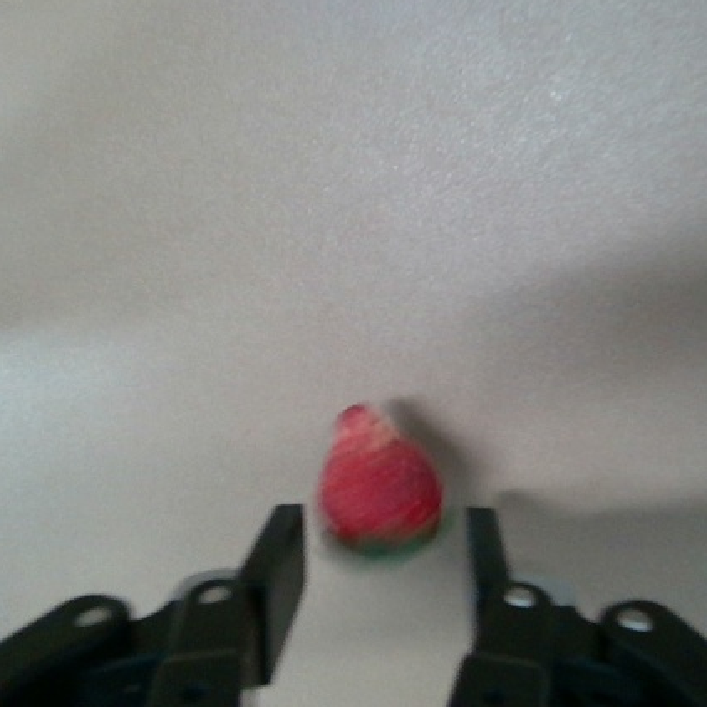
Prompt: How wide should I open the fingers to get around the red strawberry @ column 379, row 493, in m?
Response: around 0.030 m

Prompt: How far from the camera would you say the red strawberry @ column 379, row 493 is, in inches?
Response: around 6.1 in

